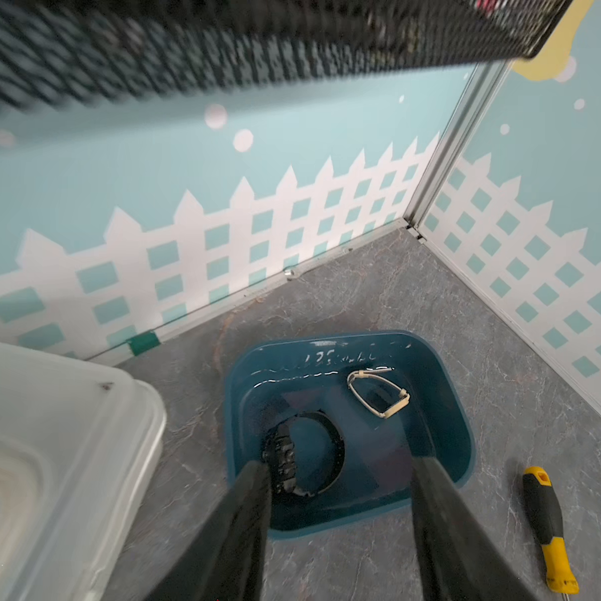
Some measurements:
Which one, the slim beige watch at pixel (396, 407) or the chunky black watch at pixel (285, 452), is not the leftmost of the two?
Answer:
the slim beige watch
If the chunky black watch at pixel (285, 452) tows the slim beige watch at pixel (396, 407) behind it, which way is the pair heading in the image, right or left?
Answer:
left
